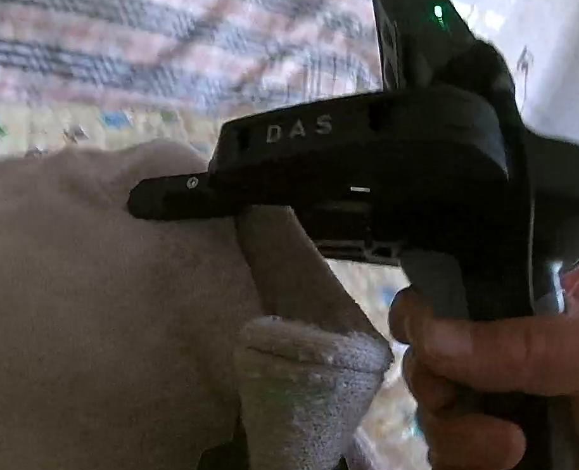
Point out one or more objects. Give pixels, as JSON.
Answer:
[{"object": "garment", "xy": [28, 334]}]

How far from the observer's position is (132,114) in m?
0.427

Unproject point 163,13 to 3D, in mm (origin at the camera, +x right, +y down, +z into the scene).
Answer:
(-141, -270, 395)

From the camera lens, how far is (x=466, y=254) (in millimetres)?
109

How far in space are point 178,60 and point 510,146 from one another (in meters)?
0.445

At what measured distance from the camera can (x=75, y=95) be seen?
0.392 meters

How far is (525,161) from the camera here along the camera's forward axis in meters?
0.087

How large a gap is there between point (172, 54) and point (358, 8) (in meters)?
0.309

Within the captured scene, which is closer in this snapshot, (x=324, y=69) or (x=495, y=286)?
(x=495, y=286)

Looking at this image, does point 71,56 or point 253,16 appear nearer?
point 71,56

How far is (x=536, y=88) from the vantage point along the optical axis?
129.4cm

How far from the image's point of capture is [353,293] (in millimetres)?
323

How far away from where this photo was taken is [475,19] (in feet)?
3.171

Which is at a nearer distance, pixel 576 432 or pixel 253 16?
pixel 576 432

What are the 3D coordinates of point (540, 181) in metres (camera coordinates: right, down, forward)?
(0.063, -0.017, 0.085)

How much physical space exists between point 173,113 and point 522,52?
4.349 feet

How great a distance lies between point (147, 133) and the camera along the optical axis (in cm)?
41.4

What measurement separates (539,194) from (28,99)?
1.534ft
